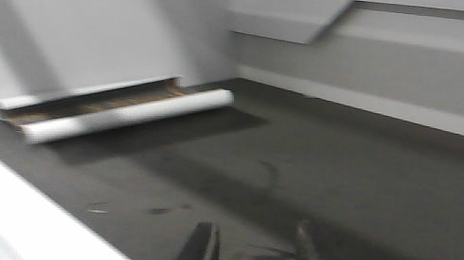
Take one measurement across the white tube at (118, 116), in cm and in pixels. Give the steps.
True size ≈ 41.6 cm
Endpoints: (24, 135), (232, 94)
Size in pixels = √((232 - 24)² + (135 - 94)²) = 212 px
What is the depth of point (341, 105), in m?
1.09
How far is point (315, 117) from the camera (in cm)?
99.0
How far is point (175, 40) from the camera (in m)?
1.13
